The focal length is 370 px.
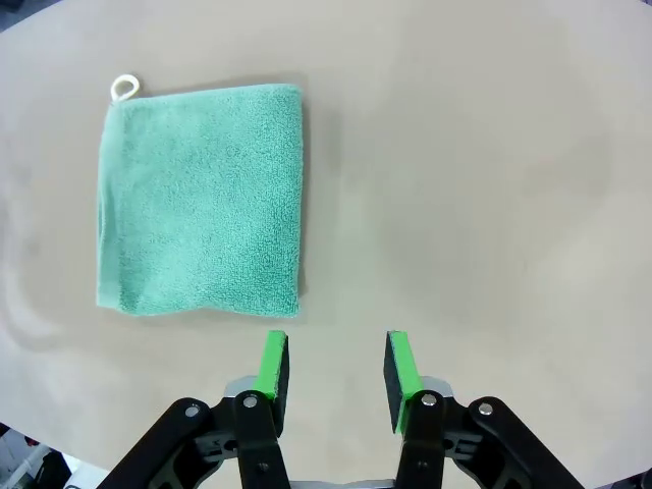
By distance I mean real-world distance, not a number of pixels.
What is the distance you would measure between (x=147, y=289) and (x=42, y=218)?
0.17 metres

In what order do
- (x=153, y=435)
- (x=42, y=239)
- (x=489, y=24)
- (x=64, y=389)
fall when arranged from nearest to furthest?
(x=153, y=435) → (x=489, y=24) → (x=42, y=239) → (x=64, y=389)

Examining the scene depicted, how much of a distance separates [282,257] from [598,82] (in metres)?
0.31

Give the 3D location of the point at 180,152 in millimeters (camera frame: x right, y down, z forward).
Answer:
(-115, -79, 268)

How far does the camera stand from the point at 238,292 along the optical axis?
280 millimetres

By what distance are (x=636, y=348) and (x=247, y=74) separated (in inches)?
18.17

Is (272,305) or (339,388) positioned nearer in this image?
(272,305)

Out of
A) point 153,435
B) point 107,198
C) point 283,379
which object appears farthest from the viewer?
point 107,198

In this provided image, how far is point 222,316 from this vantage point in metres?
0.31

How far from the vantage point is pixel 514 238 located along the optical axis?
10.75 inches

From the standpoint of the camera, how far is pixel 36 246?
317 millimetres

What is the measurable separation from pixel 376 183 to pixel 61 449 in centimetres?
58.6

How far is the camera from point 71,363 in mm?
350

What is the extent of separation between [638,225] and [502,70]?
0.19 m

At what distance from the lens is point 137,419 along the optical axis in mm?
358

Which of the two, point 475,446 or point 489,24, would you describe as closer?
point 475,446

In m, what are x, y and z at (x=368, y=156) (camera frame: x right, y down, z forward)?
(0.030, -0.072, 0.269)

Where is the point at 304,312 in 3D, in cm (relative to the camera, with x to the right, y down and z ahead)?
(-1.9, 4.9, 30.4)

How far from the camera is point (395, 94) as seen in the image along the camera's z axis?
0.838 feet

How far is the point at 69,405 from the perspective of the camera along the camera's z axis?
371 millimetres

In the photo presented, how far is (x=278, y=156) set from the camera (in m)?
0.26

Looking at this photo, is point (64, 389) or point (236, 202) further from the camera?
point (64, 389)

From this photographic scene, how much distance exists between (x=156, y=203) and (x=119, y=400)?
0.25 m
